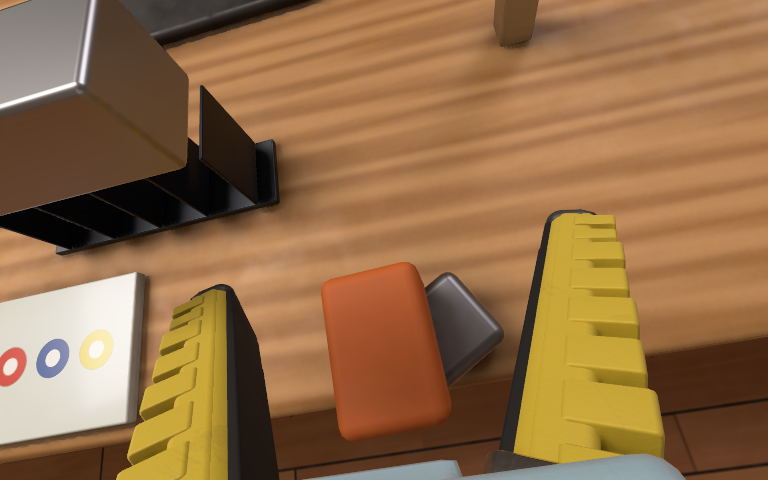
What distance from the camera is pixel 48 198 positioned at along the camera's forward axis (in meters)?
0.10

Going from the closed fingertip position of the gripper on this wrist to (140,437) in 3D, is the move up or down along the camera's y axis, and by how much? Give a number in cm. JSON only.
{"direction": "down", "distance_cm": 2.4}

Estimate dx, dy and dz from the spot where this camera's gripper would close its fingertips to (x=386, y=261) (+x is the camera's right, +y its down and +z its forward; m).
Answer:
(0.000, 0.003, 0.194)

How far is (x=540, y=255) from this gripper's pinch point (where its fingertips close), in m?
0.05

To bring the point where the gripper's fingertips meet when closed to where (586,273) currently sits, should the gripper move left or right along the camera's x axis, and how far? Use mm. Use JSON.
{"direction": "right", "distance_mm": 45}

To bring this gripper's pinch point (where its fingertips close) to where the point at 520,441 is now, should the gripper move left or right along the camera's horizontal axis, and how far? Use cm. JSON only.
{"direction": "right", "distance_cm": 1.9}

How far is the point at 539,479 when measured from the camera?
43 mm

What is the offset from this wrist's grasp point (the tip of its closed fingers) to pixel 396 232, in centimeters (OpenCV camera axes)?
(0.9, -2.2, 20.1)

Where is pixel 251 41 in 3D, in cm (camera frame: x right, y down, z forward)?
(-15.2, -22.7, 45.1)

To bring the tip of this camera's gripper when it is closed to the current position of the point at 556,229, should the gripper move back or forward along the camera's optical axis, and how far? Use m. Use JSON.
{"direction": "back", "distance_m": 0.024}

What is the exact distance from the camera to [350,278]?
0.754ft

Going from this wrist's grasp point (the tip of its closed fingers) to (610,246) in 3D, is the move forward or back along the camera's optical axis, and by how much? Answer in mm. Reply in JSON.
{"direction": "back", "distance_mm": 41}

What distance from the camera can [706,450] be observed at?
0.85 metres

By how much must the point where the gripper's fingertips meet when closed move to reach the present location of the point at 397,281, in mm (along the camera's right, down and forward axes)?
(6, 8, 83)

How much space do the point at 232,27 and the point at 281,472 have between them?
39.36 inches

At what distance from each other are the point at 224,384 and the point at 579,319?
79 millimetres

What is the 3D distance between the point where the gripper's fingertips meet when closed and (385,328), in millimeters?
83

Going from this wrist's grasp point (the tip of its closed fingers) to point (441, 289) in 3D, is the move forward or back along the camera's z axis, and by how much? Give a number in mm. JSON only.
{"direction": "forward", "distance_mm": 127}

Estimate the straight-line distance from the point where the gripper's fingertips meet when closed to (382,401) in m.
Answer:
0.09

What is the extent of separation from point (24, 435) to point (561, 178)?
502mm
